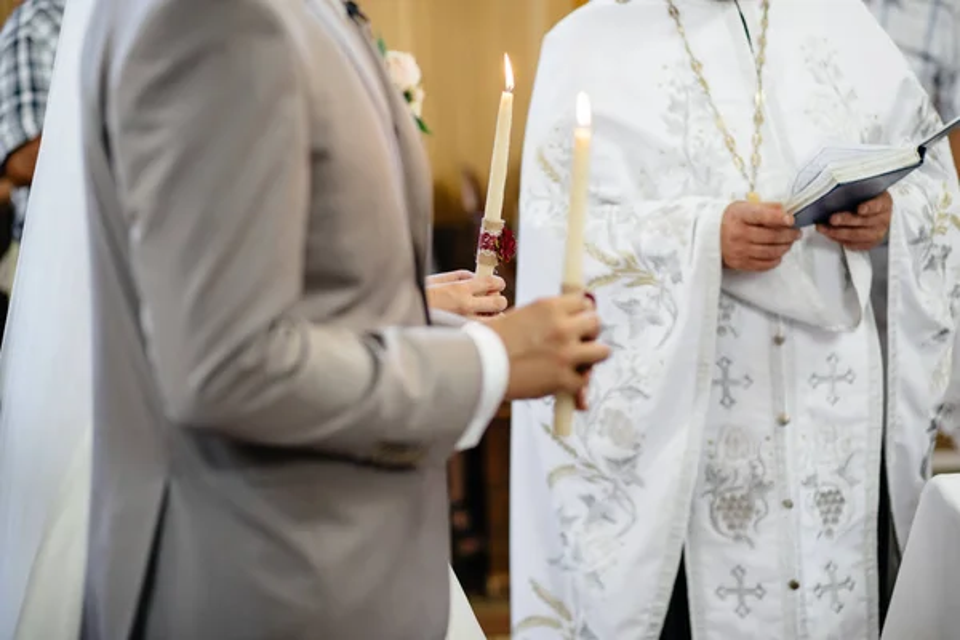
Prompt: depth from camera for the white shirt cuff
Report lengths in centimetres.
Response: That's 135cm.

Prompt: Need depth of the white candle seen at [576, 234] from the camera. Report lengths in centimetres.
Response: Looks like 133cm.

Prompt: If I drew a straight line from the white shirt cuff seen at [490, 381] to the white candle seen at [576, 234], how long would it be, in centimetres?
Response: The distance is about 13cm.

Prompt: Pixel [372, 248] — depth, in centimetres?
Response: Somewhere near 134cm.

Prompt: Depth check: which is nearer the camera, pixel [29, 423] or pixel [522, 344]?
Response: Pretty sure it's pixel [522, 344].

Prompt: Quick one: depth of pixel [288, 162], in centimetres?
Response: The camera is 127cm from pixel [288, 162].

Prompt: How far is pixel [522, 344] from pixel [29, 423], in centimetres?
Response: That's roughly 50cm.

